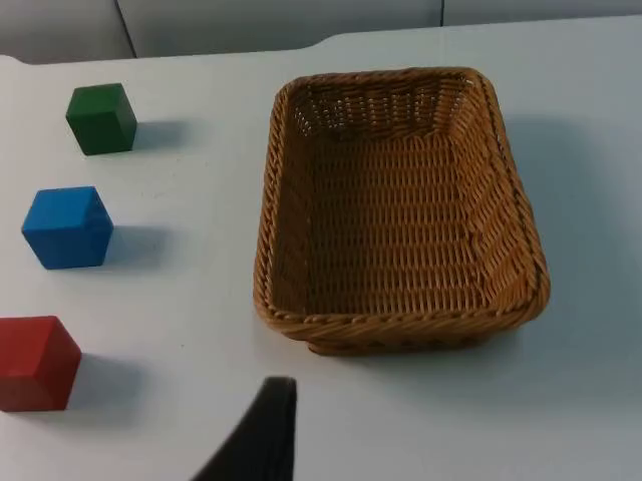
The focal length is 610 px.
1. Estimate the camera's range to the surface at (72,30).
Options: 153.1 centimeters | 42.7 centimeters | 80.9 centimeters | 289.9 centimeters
80.9 centimeters
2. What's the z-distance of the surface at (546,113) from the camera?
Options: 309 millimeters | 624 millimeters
624 millimeters
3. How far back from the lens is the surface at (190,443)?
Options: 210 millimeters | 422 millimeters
422 millimeters
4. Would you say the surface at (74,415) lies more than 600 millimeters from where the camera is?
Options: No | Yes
No
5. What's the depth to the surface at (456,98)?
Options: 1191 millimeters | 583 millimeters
583 millimeters
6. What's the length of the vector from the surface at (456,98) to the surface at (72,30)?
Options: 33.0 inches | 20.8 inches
20.8 inches
